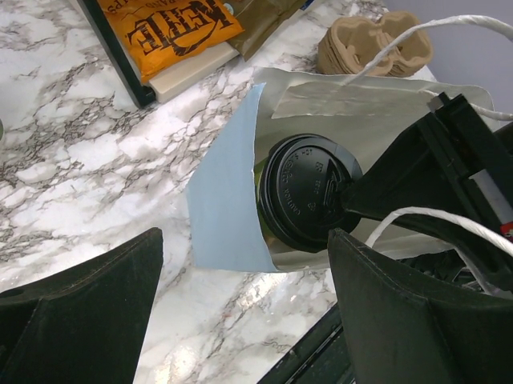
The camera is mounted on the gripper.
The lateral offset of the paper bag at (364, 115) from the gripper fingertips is 10 centimetres right.
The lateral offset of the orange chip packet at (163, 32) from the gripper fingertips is 11 centimetres left.
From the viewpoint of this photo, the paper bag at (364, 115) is 27 centimetres away.
